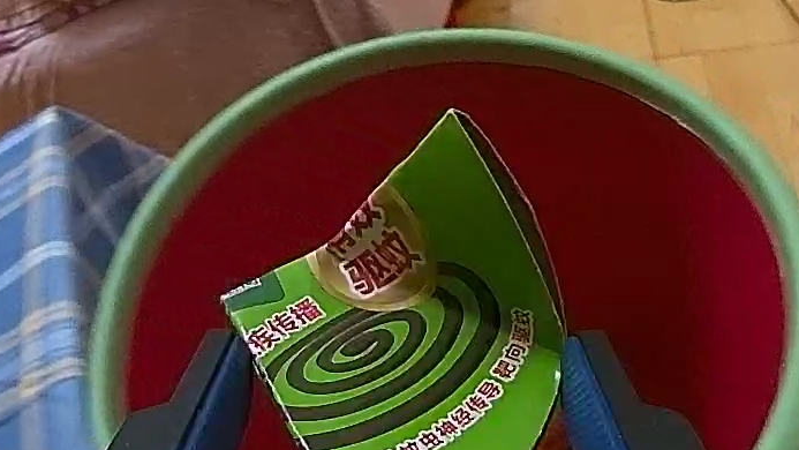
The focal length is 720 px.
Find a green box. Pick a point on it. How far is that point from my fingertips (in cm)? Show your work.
Where the fingertips would meet: pixel (418, 359), depth ≈ 12.9 cm
Green box: pixel (406, 342), depth ≈ 12.4 cm
Forward = object depth − fingertip depth = 12.4 − 12.9 = -0.5 cm
Right of the fingertips ≈ -0.2 cm
Down from the fingertips ≈ -0.5 cm
Distance = √(forward² + right² + down²) = √((-0.5)² + (-0.2)² + (-0.5)²) = 0.7 cm
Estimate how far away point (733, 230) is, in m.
0.230
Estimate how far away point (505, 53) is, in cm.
28.3
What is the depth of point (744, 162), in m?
0.213
